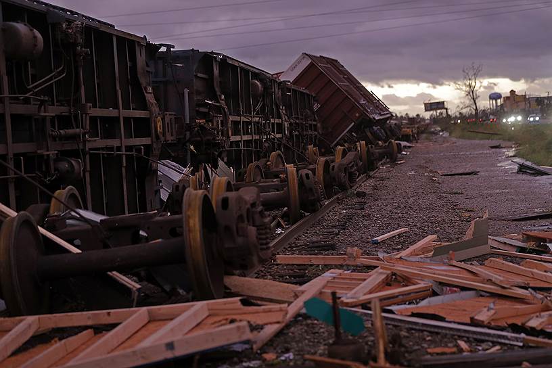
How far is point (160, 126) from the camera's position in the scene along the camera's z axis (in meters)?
10.2

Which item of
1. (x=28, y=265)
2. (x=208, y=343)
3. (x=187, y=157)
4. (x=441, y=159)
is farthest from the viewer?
(x=441, y=159)

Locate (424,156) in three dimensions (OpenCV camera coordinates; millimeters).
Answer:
(7405, -1366, 33969)

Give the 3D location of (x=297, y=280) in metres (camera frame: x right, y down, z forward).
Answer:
(0.20, 0.92, 6.48)

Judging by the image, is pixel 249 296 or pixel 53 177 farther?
pixel 53 177

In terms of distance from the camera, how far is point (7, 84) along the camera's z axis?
657cm

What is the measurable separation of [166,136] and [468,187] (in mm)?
8906

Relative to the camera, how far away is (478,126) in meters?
77.8

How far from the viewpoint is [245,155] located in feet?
51.4

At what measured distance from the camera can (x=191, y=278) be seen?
193 inches

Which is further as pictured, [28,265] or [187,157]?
[187,157]

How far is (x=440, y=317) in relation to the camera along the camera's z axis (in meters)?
4.83

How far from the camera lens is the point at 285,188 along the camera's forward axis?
10.7m

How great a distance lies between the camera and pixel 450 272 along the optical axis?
621 centimetres

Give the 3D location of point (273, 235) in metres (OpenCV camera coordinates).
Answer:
(-0.03, 0.73, 9.60)

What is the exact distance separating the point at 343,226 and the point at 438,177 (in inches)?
406

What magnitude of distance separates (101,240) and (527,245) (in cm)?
484

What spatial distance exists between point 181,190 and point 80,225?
2314 mm

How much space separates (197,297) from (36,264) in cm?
128

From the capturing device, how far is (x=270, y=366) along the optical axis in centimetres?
407

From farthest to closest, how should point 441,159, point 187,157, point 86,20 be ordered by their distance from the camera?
point 441,159, point 187,157, point 86,20

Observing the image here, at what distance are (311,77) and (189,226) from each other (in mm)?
21467

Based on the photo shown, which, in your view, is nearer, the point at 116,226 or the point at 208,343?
the point at 208,343
